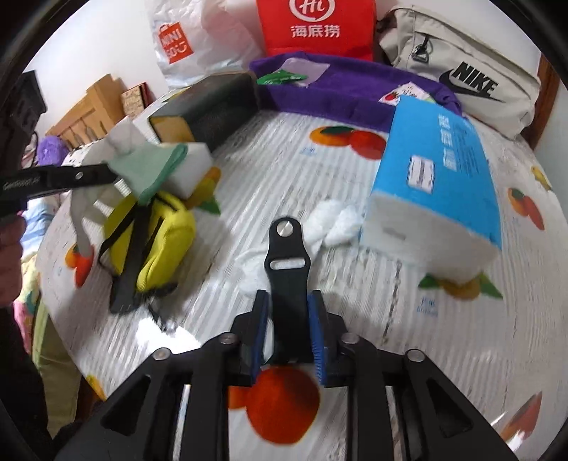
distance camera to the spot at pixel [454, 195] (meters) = 0.092
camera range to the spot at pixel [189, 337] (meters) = 0.126
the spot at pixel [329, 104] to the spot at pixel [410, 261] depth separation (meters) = 0.085
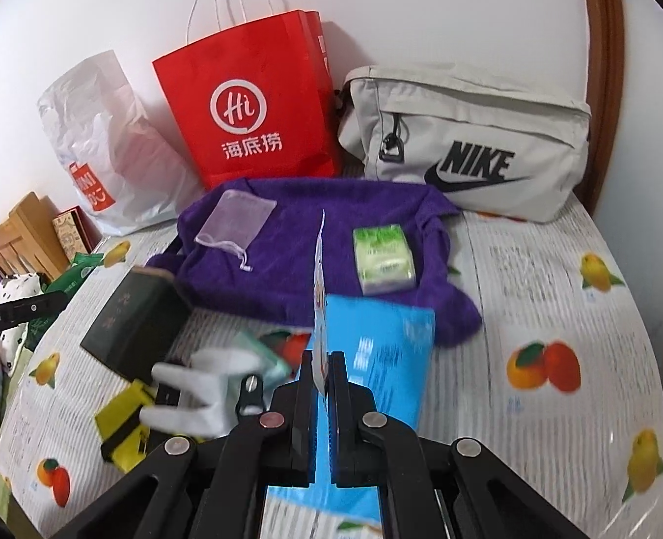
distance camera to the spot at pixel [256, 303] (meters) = 0.288
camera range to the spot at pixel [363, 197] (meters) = 0.401
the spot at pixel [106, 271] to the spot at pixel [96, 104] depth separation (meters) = 0.129
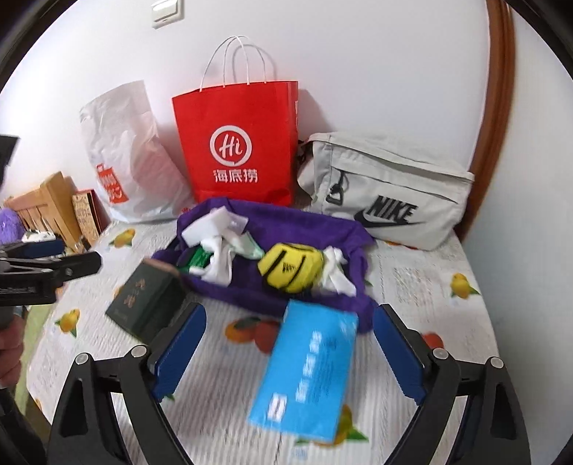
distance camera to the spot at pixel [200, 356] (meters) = 0.261
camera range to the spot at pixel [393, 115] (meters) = 0.430
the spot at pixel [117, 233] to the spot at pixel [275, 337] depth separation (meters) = 0.168
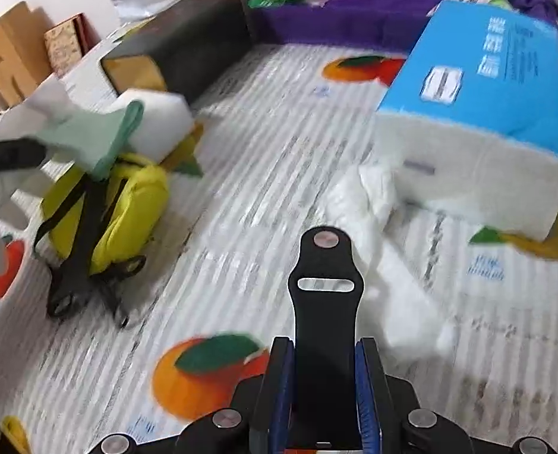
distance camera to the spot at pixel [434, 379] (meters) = 0.125
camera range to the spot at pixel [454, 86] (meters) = 0.139
